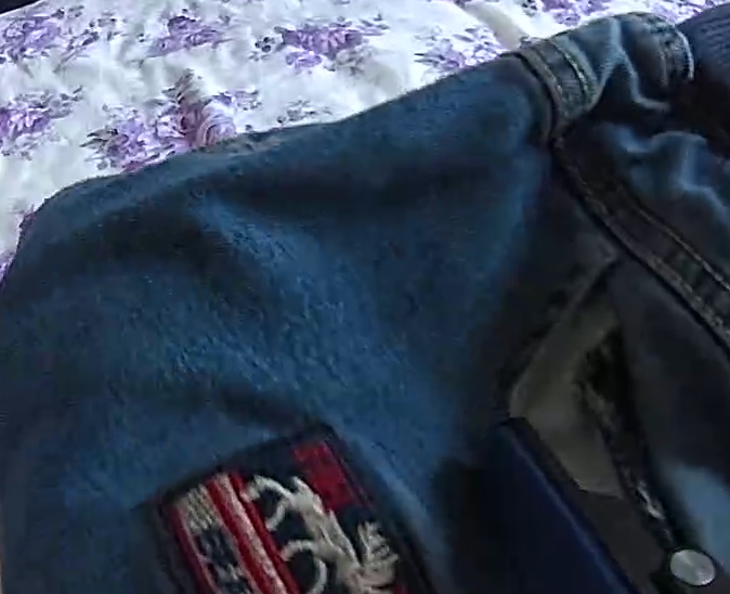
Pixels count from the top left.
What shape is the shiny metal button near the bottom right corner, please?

Round

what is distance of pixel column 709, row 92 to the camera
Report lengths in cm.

14.4

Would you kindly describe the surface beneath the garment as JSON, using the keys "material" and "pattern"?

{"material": "fabric", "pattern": "purple flowers on white"}

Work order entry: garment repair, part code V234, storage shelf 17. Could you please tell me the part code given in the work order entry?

The part code is V234.

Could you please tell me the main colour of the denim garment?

The denim garment is mainly blue.

